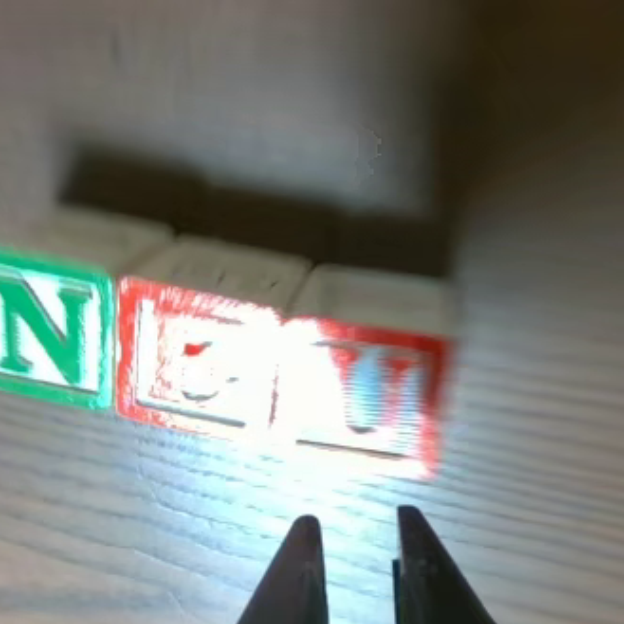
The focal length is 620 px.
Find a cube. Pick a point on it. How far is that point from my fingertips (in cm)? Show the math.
Where the fingertips would meet: at (340, 564), depth: about 9.5 cm
Cube: at (205, 296), depth: about 10.9 cm
Ahead = object depth - fingertip depth = 10.9 - 9.5 = 1.4 cm
Right of the fingertips: about -2.4 cm
Down from the fingertips: about -4.2 cm
Distance = sqrt(ahead^2 + right^2 + down^2) = sqrt(1.4^2 + (-2.4)^2 + (-4.2)^2) = 5.0 cm
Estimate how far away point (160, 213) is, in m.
0.135
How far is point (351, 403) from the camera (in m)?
0.112
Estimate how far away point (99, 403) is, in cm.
11.9
